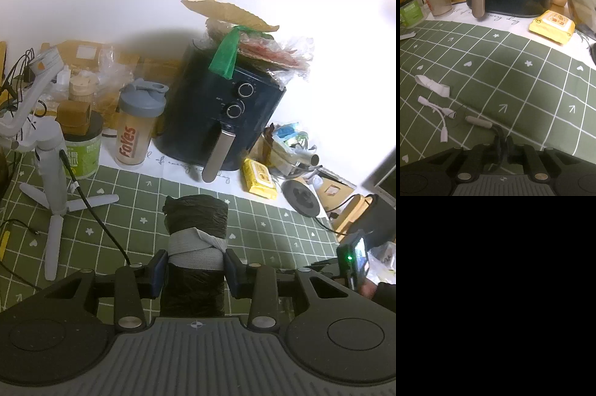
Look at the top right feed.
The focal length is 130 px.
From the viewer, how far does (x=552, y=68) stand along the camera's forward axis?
22.0cm

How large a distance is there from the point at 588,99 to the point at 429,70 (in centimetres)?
29.8

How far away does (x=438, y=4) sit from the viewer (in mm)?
297

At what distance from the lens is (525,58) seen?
232 mm

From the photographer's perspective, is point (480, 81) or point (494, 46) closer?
point (480, 81)

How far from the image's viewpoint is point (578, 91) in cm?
19.7

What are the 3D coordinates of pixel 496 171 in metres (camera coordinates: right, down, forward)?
(-0.002, 0.088, 0.140)

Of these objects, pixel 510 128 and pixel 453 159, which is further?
pixel 510 128

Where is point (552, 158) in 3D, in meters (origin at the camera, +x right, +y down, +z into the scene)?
(0.033, 0.036, 0.069)

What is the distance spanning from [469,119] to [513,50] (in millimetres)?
154

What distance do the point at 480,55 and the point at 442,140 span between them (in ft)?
0.538

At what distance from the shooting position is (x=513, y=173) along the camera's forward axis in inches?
5.54

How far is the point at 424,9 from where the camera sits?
1.109 feet

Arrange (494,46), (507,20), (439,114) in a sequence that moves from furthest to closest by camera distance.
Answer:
(507,20)
(494,46)
(439,114)

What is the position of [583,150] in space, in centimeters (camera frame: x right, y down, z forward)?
(12.4, 7.4, 15.0)

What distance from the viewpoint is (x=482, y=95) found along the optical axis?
0.198 m

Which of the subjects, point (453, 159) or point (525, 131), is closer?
point (453, 159)

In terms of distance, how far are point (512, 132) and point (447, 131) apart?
9.2cm

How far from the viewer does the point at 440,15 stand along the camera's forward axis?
334 mm

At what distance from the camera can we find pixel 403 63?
25.5cm

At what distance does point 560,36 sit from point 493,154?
260mm

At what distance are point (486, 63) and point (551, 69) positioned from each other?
118 millimetres

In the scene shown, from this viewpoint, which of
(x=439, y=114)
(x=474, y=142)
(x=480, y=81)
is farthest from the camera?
(x=480, y=81)
